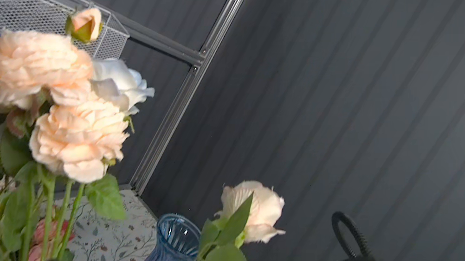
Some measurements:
Prompt: How much jaw opening does the peach bloom seen at [80, 135] require in centimetres?
Response: 6.5 centimeters

Prompt: distance from camera to the peach bloom seen at [80, 135] in centimetres?
Response: 22.3 centimeters

